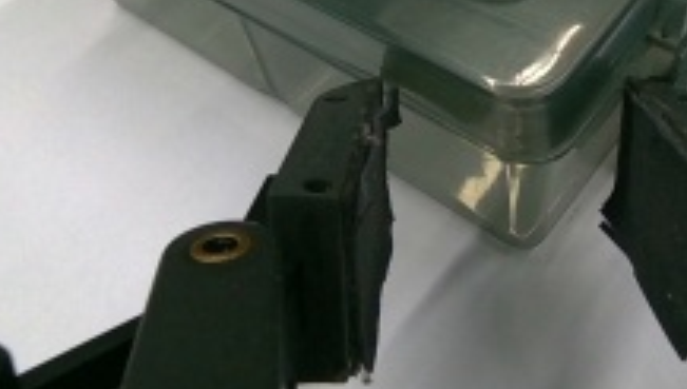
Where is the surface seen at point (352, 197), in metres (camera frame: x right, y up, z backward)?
(0.001, 0.000, -0.076)

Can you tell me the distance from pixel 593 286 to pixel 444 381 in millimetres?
30

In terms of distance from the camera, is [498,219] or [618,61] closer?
[618,61]

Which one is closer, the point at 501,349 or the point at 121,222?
the point at 501,349

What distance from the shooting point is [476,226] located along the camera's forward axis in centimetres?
12.8

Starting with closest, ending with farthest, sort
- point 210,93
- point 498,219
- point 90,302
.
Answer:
point 498,219, point 90,302, point 210,93

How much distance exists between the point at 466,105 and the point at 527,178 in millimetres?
13

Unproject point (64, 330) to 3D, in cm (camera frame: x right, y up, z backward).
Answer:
(-4.8, -2.4, -13.4)

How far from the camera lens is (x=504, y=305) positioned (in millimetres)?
119

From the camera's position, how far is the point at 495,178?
9.5 cm

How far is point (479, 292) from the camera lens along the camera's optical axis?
12.1 centimetres

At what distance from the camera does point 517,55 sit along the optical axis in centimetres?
8.3

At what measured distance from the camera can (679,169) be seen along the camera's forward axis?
0.076m

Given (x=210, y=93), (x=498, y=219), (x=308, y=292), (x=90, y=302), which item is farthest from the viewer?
(x=210, y=93)

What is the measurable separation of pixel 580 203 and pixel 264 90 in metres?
0.071

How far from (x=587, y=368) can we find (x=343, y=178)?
2.36 inches

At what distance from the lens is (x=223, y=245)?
0.076 m

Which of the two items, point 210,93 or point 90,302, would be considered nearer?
point 90,302

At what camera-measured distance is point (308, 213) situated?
0.074m

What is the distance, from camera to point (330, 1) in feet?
0.315

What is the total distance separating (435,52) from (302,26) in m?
0.025

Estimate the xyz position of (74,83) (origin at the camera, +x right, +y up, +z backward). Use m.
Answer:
(-0.062, 0.026, -0.171)
